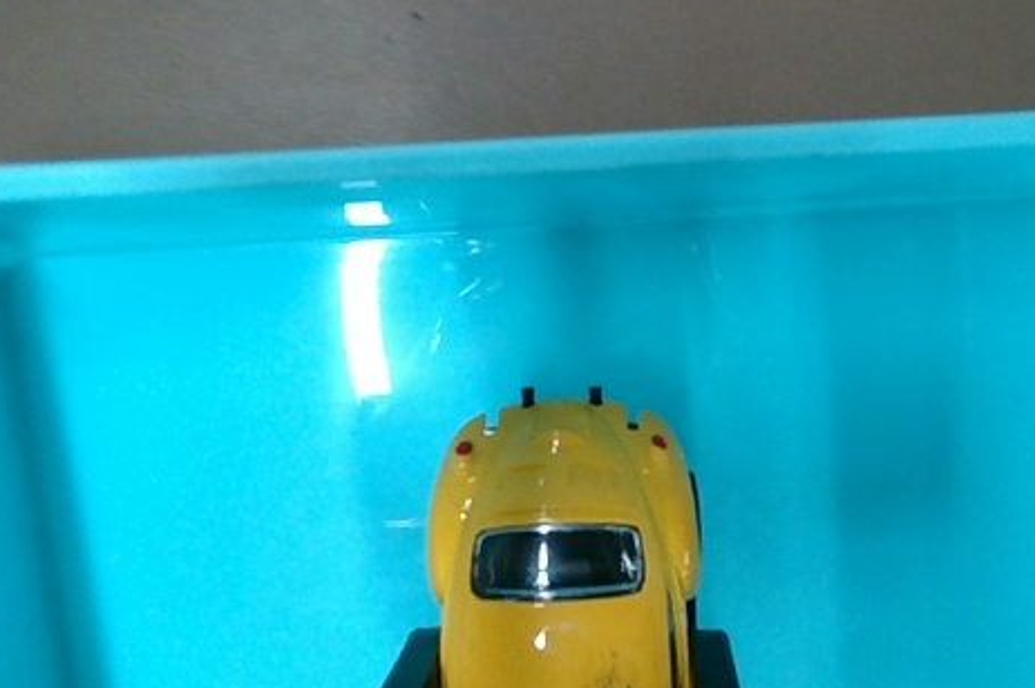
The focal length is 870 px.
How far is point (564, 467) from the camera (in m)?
0.143
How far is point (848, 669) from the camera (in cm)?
23.0
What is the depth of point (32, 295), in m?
0.196
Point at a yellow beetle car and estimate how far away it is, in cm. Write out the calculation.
Position in the image: (562, 550)
Opposite edges: (443, 632), (687, 632)
Size in pixels = 687 - 443 = 244 px
Physical size: about 3.9 cm
Distance from the camera = focal length * physical size / size in pixels = 870 * 3.9 / 244 = 13.9 cm
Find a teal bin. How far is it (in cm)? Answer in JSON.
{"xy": [984, 371], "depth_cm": 21.9}
